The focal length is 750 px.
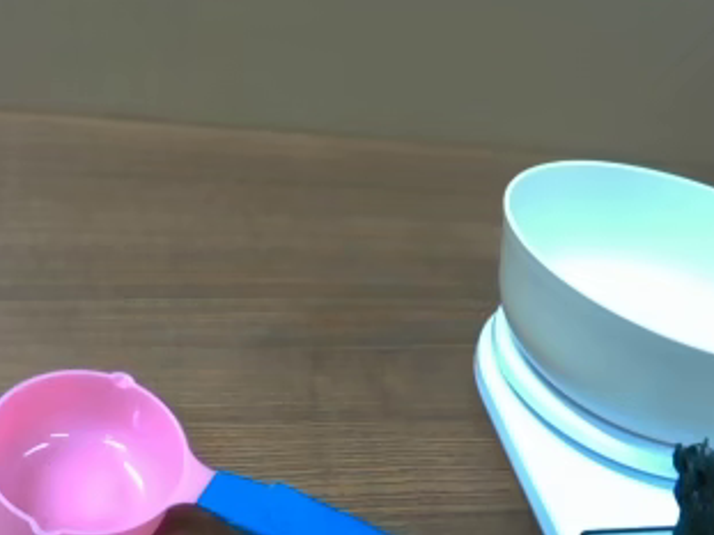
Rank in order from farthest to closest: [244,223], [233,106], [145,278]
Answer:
[233,106], [244,223], [145,278]

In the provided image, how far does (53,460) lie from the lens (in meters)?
0.29

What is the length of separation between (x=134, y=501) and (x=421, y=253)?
10.29 inches

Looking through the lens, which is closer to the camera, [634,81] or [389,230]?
[389,230]

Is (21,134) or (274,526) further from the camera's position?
(21,134)

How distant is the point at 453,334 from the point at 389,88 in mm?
271

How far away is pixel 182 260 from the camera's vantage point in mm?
441

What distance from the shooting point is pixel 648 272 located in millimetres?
405

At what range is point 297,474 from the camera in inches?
12.73

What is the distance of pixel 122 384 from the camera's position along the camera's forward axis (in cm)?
30.0

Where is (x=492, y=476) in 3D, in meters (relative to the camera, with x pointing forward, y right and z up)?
(0.341, 0.061, -0.093)

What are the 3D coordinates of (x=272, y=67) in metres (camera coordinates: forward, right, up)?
(0.592, -0.069, 0.162)

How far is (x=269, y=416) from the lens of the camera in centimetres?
34.8

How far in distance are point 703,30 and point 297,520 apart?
56.4cm

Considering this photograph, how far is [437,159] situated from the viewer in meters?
0.62

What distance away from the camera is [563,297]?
0.29m

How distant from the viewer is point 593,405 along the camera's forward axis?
310 millimetres

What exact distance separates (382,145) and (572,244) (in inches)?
10.47

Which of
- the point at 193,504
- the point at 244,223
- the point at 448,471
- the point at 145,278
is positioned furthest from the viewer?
the point at 244,223

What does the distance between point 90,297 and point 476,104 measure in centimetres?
37.8

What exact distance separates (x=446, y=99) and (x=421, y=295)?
0.801ft

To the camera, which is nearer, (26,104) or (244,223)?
(244,223)

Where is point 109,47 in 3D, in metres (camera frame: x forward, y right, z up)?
(0.561, -0.191, 0.170)
